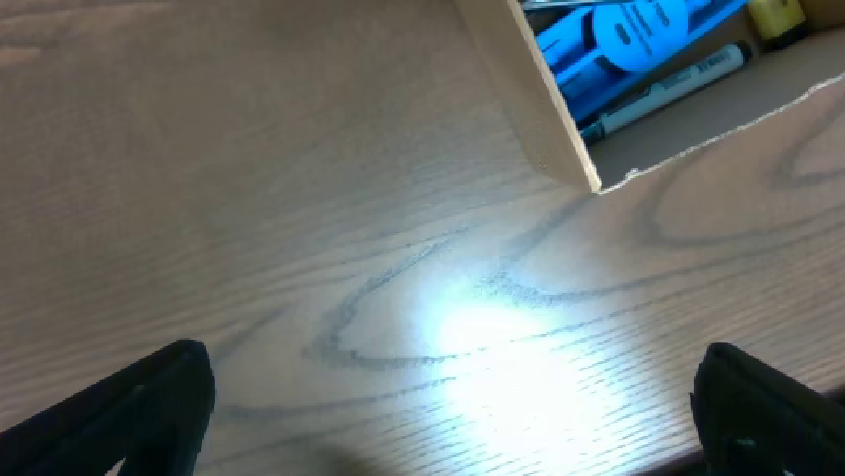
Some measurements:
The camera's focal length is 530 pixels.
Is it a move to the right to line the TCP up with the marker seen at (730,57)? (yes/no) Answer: Yes
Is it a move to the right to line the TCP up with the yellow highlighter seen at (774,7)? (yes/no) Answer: Yes
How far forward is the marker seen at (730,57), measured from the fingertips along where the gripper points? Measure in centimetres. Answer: Around 23.5 cm
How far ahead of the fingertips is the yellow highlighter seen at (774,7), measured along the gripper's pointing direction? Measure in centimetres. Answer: Around 24.1 cm
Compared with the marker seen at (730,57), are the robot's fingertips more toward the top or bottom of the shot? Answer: Bottom
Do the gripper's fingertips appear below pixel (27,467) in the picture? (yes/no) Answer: No
